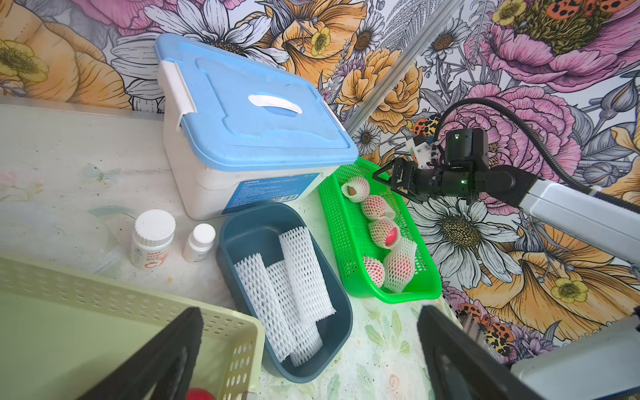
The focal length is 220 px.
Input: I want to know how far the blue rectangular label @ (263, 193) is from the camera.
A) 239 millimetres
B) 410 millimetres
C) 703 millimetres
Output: B
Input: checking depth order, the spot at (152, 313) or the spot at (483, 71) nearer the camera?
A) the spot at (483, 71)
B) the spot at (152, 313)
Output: B
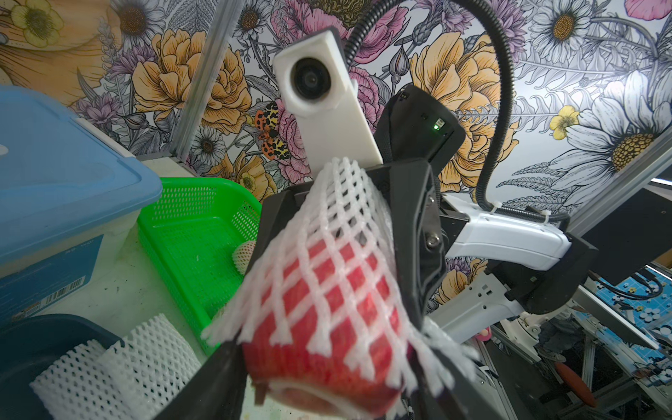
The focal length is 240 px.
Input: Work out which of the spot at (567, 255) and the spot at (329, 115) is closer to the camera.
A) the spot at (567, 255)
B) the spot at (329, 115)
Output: B
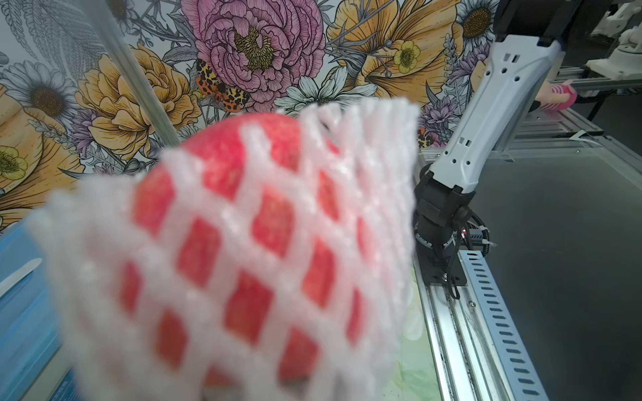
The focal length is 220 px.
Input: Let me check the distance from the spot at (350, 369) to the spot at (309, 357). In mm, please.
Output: 13 millimetres
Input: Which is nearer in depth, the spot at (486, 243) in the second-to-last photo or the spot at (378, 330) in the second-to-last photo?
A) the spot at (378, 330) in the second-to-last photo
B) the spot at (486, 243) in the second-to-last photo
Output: A
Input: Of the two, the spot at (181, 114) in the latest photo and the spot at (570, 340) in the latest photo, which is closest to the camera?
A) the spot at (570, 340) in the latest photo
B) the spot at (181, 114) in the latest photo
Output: A
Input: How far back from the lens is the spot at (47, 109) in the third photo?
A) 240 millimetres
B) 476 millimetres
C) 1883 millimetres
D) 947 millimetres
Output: B
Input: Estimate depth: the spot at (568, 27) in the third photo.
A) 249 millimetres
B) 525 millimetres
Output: A
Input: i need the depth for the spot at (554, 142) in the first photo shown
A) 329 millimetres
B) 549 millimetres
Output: B
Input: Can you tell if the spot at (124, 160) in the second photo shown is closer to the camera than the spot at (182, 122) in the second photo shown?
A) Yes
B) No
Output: A
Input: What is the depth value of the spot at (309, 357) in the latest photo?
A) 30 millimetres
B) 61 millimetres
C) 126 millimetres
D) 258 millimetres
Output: B
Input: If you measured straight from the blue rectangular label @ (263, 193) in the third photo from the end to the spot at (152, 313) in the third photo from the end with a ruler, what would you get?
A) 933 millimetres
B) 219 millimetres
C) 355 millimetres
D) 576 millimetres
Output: B
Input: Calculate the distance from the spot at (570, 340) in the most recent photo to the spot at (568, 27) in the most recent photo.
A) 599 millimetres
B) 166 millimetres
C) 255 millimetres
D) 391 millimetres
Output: D
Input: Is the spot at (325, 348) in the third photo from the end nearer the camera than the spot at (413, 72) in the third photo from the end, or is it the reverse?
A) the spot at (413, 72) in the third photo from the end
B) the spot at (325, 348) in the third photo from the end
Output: B
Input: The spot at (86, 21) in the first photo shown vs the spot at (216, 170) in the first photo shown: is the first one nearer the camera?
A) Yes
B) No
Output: B
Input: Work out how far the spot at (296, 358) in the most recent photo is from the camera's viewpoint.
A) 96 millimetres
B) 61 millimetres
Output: B
